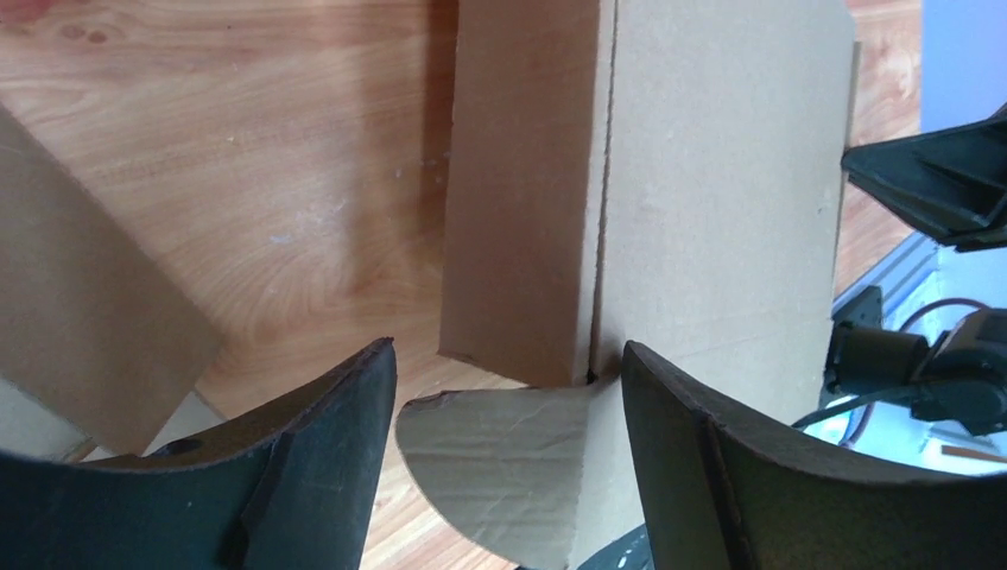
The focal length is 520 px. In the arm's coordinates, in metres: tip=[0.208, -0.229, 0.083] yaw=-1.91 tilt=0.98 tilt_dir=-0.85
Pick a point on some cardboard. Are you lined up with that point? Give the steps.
Cardboard: at (109, 343)
Going straight down, the gripper lands at: (507, 349)
Offset right in the image ≈ -0.093 m
Offset up in the image ≈ 0.004 m
Image right, in the arm's axes = (cos(yaw), sin(yaw)) = (cos(-1.91), sin(-1.91)) = (-0.333, -0.943)
Image up, in the arm's axes = (-sin(yaw), cos(yaw)) = (0.943, -0.333)
Move = offset right × image right + offset up × image up = -0.093 × (-0.333, -0.943) + 0.004 × (0.943, -0.333) = (0.035, 0.086) m
Target = tip + move = (0.208, -0.229) + (0.035, 0.086) = (0.243, -0.143) m
Distance to move = √(0.035² + 0.086²) = 0.093 m
Lined up (within 0.02 m)? 0.093 ≥ 0.02, so no
